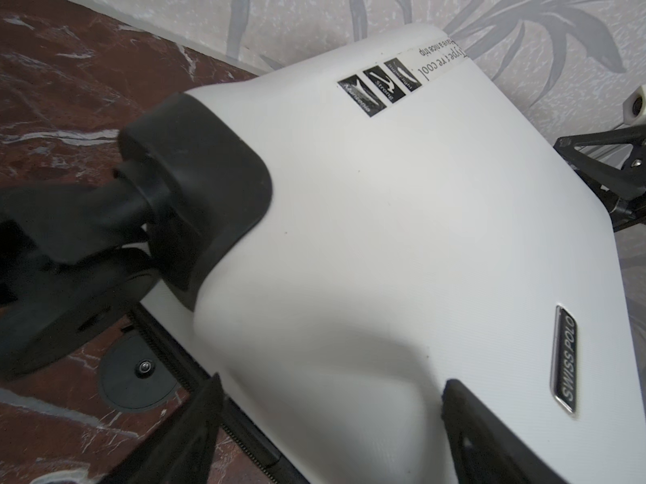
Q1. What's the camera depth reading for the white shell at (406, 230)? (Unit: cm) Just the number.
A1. 12.8

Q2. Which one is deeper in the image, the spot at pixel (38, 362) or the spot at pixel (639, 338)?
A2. spot at pixel (639, 338)

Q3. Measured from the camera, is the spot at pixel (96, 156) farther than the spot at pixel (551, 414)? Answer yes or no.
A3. yes

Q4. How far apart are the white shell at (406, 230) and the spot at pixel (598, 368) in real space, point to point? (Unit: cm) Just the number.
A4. 14.6

